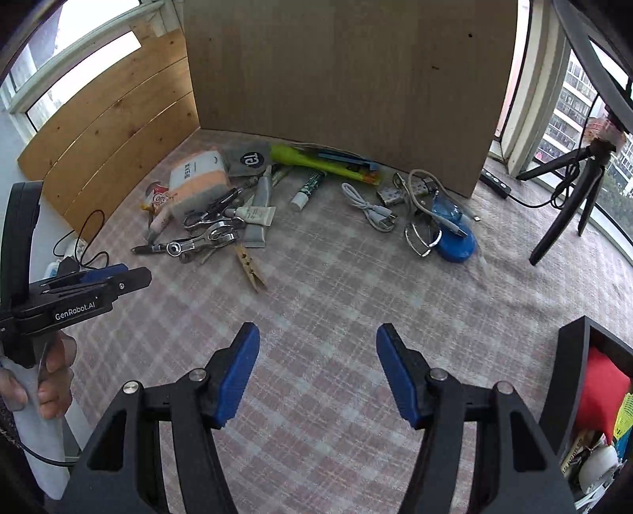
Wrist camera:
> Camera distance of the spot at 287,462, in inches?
6.2
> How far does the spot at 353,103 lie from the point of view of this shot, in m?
0.262
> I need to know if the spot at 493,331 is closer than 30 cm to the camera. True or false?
true
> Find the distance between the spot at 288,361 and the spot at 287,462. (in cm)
9.7
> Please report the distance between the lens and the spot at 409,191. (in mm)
246
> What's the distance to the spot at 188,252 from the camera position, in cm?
27.1
